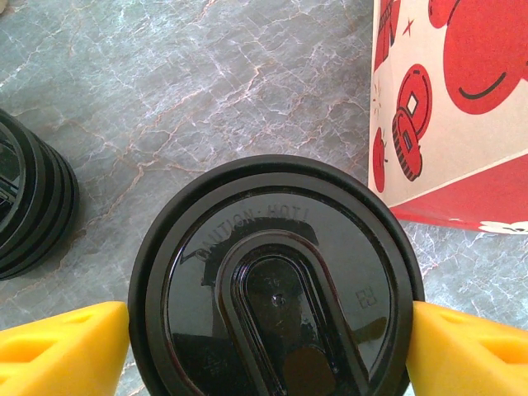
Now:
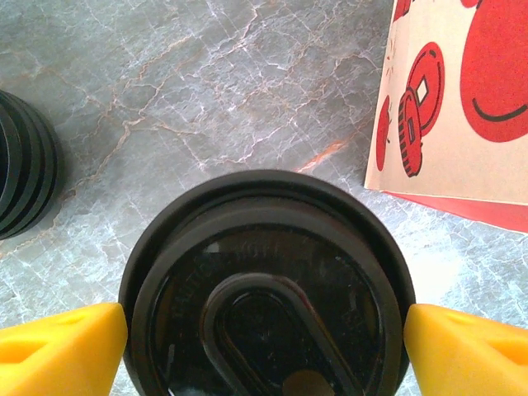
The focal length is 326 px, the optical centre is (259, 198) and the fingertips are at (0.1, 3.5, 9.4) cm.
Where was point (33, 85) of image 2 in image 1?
[55, 135]
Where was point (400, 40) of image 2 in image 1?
[384, 79]
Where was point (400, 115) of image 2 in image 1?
[394, 134]
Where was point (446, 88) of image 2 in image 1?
[434, 92]
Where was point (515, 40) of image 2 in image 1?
[485, 31]
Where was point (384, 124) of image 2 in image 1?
[379, 150]
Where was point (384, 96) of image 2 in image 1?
[375, 130]
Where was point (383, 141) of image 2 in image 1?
[380, 164]
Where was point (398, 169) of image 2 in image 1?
[400, 180]
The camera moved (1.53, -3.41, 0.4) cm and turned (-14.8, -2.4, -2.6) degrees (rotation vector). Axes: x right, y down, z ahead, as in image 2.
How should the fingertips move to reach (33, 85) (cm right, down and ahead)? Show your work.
In image 1: (55, 135)
Lens distortion: small
Without the rotation = (55, 135) rotated by (14.8, 2.4, 2.6) degrees = (61, 34)
Parallax in y = 34 − 85 = -51 px
Pixels from centre = 34 − 198 = -164 px
Depth = (focal length × move down − pixels from centre × move ahead) / parallax = (326 × (-3.41) − (-164) × 0.4) / (-51) = (-1111.66 − (-65.6)) / (-51) = -1046.06 / (-51) = 20.5 cm
Right of the camera ≈ -14.5 cm
Down from the camera ≈ -7.2 cm
From the fingertips = (right, down, depth) − fingertips = (-14.5, -7.2, 20.5) − (0.1, 3.5, 9.4) = (-14.6, -10.7, 11.1) cm
Would closing now pinch that exact spot? no
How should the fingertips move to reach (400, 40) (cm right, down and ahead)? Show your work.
In image 1: (384, 79)
Lens distortion: small
Without the rotation = (384, 79) rotated by (14.8, 2.4, 2.6) degrees = (428, -25)
Parallax in y = -25 − 40 = -65 px
Pixels from centre = -25 − 198 = -223 px
Depth = (focal length × move down − pixels from centre × move ahead) / parallax = (326 × (-3.41) − (-223) × 0.4) / (-65) = (-1111.66 − (-89.2)) / (-65) = -1022.46 / (-65) = 15.7 cm
Right of the camera = (x − centre x) × depth / focal length = (400 − 259) × 15.7 / 326 = 6.8 cm
Down from the camera = (y − centre y) × depth / focal length = (40 − 198) × 15.7 / 326 = -7.6 cm
From the fingertips = (right, down, depth) − fingertips = (6.8, -7.6, 15.7) − (0.1, 3.5, 9.4) = (6.7, -11.1, 6.3) cm
Would closing now pinch that exact spot? no
